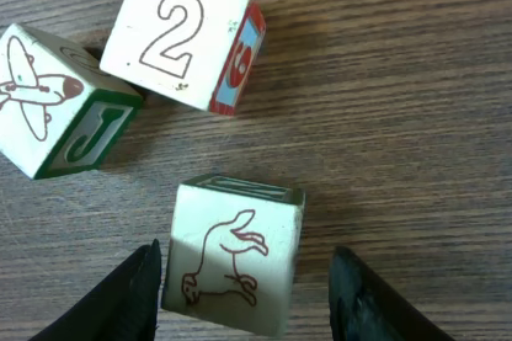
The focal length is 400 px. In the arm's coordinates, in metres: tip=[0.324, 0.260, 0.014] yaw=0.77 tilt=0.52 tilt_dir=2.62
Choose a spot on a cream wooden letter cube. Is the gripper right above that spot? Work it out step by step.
Cream wooden letter cube: pixel (239, 217)
Going straight down, the gripper lands at: (244, 265)
Error right in the picture ~ 0.000 m
Error up in the picture ~ 0.013 m
Picture right, in the arm's axes = (cos(yaw), sin(yaw)) = (cos(0.77), sin(0.77)) = (0.718, 0.696)
Picture up, in the arm's axes = (-sin(yaw), cos(yaw)) = (-0.696, 0.718)
Move = error right * picture right + error up * picture up = 0.000 * (0.718, 0.696) + 0.013 * (-0.696, 0.718) = (-0.009, 0.009) m
New position = tip + move = (0.324, 0.260) + (-0.009, 0.009) = (0.315, 0.269) m
Length of the move = sqrt((-0.009)**2 + 0.009**2) = 0.013 m
Lined up (within 0.02 m)? 0.013 < 0.02, so yes
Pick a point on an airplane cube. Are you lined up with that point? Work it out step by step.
Airplane cube: pixel (44, 105)
Going straight down, the gripper lands at: (244, 265)
Error right in the picture ~ -0.050 m
Error up in the picture ~ 0.039 m
Picture right, in the arm's axes = (cos(yaw), sin(yaw)) = (cos(0.77), sin(0.77)) = (0.718, 0.696)
Picture up, in the arm's axes = (-sin(yaw), cos(yaw)) = (-0.696, 0.718)
Move = error right * picture right + error up * picture up = -0.050 * (0.718, 0.696) + 0.039 * (-0.696, 0.718) = (-0.063, -0.007) m
New position = tip + move = (0.324, 0.260) + (-0.063, -0.007) = (0.261, 0.253) m
Length of the move = sqrt((-0.063)**2 + (-0.007)**2) = 0.063 m
Lined up (within 0.02 m)? 0.063 >= 0.02, so no
